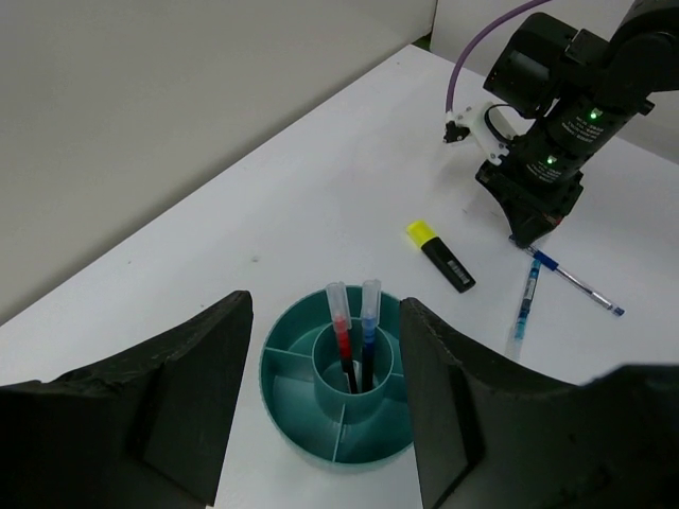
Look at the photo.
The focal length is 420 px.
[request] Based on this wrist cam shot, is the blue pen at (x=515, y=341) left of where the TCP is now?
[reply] no
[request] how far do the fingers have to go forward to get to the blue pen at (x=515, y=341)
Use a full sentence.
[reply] Only counting the approach direction, the blue pen at (x=515, y=341) is forward of the fingertip plane by 0.135 meters.
